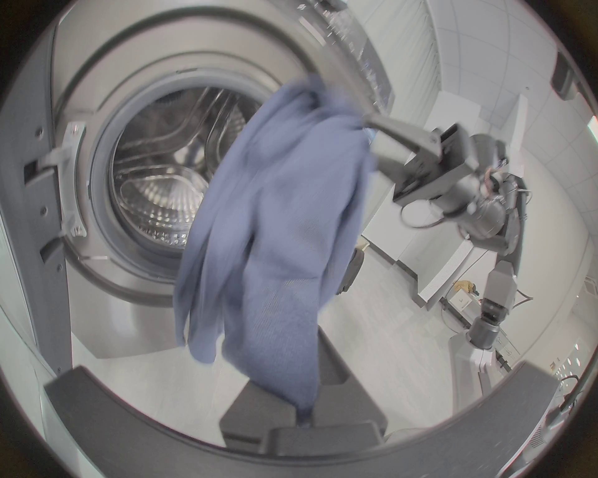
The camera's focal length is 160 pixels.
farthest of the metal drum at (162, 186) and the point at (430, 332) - the point at (430, 332)
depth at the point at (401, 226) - 2138mm
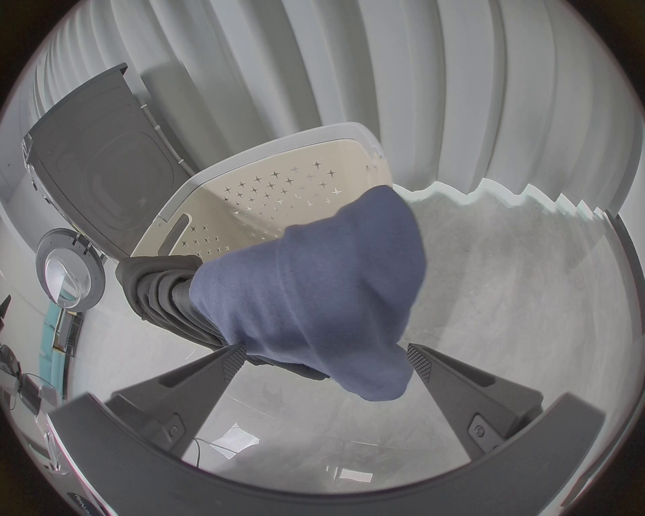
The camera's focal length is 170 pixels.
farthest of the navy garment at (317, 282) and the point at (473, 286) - the point at (473, 286)
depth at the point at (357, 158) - 226mm
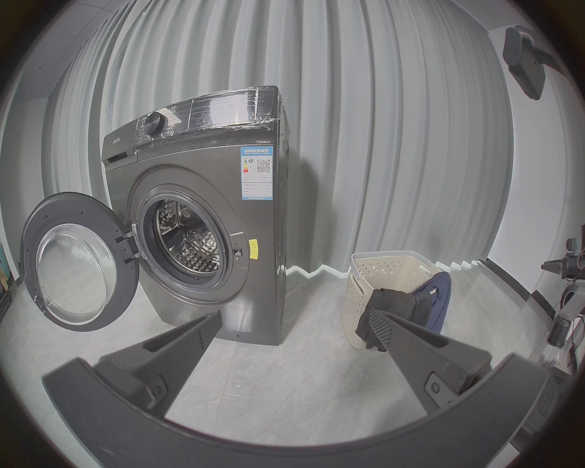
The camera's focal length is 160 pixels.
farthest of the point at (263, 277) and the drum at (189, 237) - the drum at (189, 237)
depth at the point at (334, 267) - 1073mm
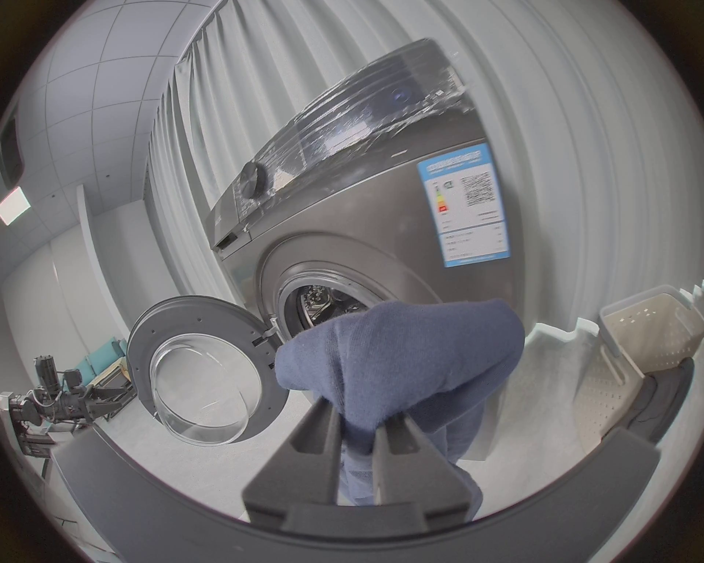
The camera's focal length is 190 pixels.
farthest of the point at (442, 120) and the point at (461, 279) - the point at (461, 279)
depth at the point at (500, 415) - 234mm
